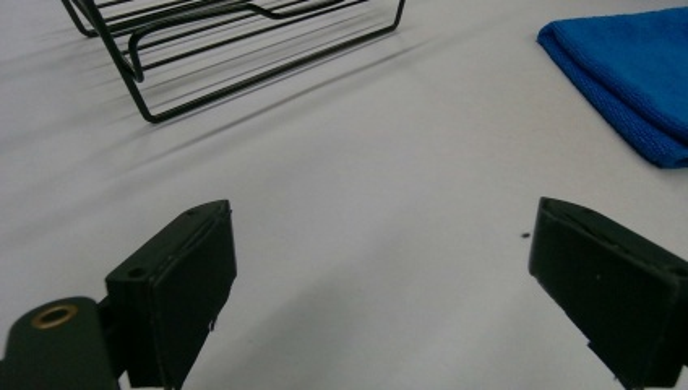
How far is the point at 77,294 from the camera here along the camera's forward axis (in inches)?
5.43

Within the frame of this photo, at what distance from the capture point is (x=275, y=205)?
172 mm

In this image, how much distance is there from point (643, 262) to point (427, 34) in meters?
0.263

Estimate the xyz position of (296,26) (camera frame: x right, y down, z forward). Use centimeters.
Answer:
(-3.8, -13.1, 27.3)

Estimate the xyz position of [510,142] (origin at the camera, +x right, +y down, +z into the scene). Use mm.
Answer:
(101, -32, 215)

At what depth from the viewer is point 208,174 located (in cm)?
18.0

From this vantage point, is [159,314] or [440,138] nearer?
[159,314]

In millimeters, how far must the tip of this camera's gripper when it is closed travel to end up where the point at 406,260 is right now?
55

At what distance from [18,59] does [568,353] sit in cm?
34.1

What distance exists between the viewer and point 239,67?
236mm

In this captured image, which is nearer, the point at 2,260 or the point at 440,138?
the point at 2,260

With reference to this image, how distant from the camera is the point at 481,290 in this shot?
155 millimetres

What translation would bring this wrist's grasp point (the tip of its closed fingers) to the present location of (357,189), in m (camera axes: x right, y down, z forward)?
(-0.003, -0.011, 0.069)

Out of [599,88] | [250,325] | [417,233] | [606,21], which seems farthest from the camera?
[606,21]

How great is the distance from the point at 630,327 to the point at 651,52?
0.306 metres

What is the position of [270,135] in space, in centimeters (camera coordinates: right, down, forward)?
(-4.2, -3.4, 20.1)

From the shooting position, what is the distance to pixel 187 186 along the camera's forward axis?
175 mm

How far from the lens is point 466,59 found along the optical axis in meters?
0.267

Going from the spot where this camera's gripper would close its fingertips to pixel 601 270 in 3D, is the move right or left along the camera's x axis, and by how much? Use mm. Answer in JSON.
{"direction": "right", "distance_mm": 43}

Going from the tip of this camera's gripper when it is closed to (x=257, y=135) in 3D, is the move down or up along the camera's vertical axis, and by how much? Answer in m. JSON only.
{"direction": "up", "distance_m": 0.041}

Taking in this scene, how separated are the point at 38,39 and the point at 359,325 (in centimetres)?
27.9

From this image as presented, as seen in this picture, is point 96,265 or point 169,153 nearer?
point 96,265

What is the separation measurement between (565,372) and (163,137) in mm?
220

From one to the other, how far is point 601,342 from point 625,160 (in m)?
0.190

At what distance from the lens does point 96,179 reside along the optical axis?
0.172m

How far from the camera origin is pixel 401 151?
0.202 m

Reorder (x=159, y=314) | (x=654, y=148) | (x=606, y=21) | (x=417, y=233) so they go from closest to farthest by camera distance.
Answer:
(x=159, y=314), (x=417, y=233), (x=654, y=148), (x=606, y=21)
